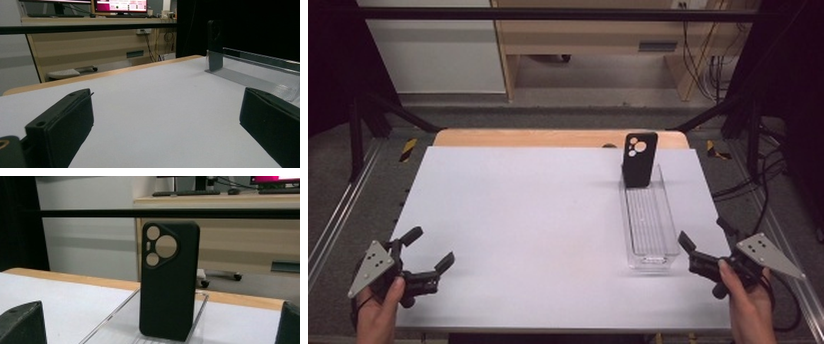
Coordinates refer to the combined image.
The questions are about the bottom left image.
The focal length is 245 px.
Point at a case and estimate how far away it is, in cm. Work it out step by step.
Location: (167, 280)
Endpoints: (167, 338), (171, 221)
Apparent size = √((171 - 167)² + (338 - 221)²) = 117 px
Real size ≈ 16.2 cm
Distance = focal length × real size / apparent size = 245 × 16.2 / 117 = 33.9 cm
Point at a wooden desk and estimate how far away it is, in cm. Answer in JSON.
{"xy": [259, 245], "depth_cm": 133.8}
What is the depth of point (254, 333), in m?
0.361
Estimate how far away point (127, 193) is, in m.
1.483
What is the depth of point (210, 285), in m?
2.091
